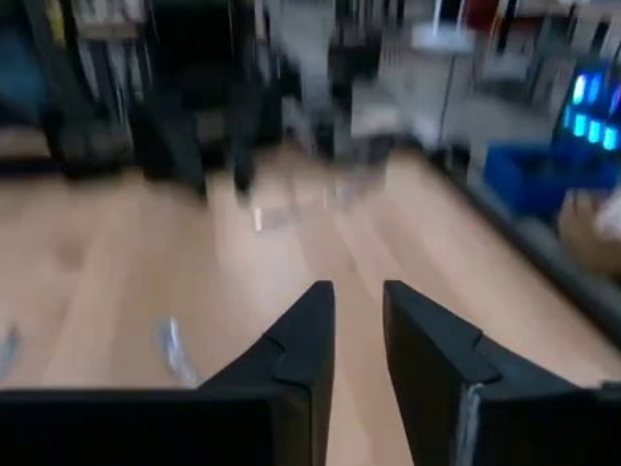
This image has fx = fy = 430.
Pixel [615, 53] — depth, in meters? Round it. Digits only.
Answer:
2.90
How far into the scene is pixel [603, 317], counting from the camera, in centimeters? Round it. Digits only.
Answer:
39
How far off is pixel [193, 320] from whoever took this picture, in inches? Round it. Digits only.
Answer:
16
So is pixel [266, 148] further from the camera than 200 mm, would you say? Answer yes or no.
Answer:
yes
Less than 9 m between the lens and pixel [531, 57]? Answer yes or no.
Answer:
yes
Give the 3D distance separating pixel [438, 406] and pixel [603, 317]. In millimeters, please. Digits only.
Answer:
402
